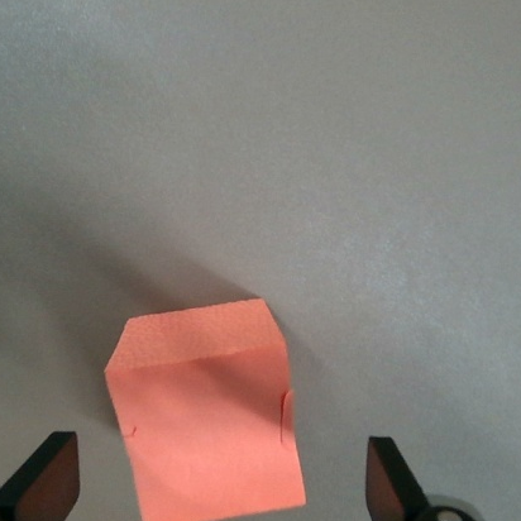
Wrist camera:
* **max dimension of the orange block seen at (197, 377):** 8.0 centimetres.
* **the orange block seen at (197, 377) range from camera:** 15.7 centimetres.
* **the orange block seen at (197, 377) physical width:** 5.7 centimetres.
